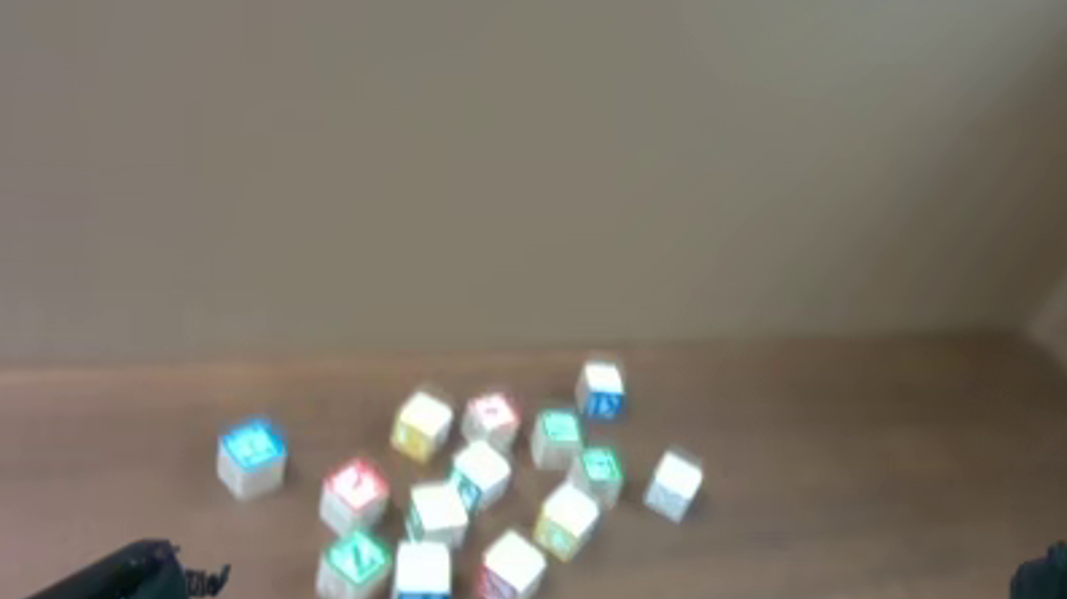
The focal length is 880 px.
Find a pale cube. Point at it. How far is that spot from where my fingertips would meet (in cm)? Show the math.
Where the fingertips would meet: pixel (610, 585), depth ≈ 9.5 cm
Pale cube: pixel (253, 447), depth ≈ 53.9 cm
Forward = object depth - fingertip depth = 53.9 - 9.5 = 44.4 cm
Right of the fingertips ≈ -22.5 cm
Down from the fingertips ≈ 7.2 cm
Straight-line distance = √(forward² + right² + down²) = √(44.4² + (-22.5)² + 7.2²) = 50.3 cm
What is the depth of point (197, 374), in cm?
61.2
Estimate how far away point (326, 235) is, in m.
0.614
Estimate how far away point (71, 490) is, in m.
0.507
